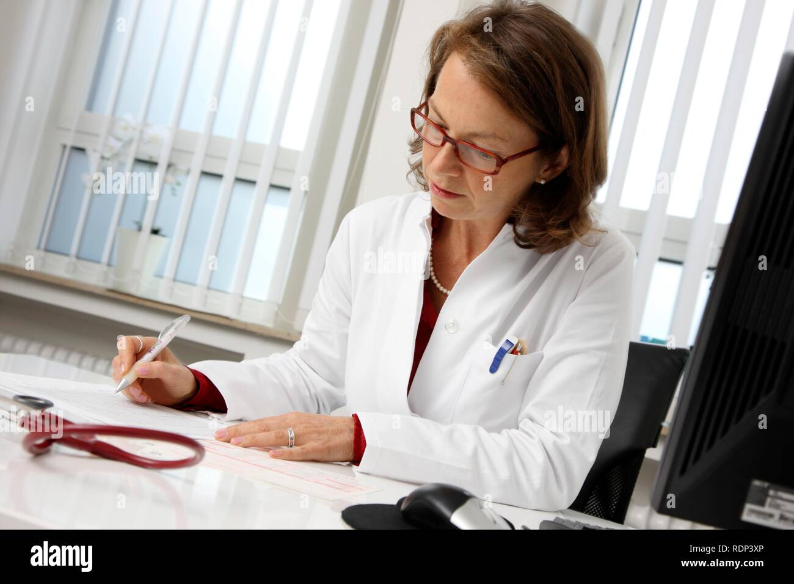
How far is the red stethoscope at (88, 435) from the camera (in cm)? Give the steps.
Edge pixels: (22, 427), (204, 457)
Actual size ≈ 18.5 cm
Size in the image = √((204 - 22)² + (457 - 427)²) = 184 px
Focal length ≈ 680 px
Depth = focal length × actual size / size in the image = 680 × 18.5 / 184 = 68.4 cm
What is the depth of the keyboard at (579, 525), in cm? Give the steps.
Edge pixels: (538, 528), (612, 528)
Actual size ≈ 8.2 cm
Size in the image = 612 - 538 = 74 px
Depth = focal length × actual size / size in the image = 680 × 8.2 / 74 = 75.4 cm
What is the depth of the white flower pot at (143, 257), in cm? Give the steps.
Edge pixels: (139, 230), (129, 293)
Actual size ≈ 23.6 cm
Size in the image = √((139 - 129)² + (293 - 230)²) = 64 px
Depth = focal length × actual size / size in the image = 680 × 23.6 / 64 = 250.8 cm
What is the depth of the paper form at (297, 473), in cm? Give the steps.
Edge pixels: (203, 447), (376, 490)
Actual size ≈ 21.3 cm
Size in the image = √((376 - 203)² + (490 - 447)²) = 178 px
Depth = focal length × actual size / size in the image = 680 × 21.3 / 178 = 81.4 cm
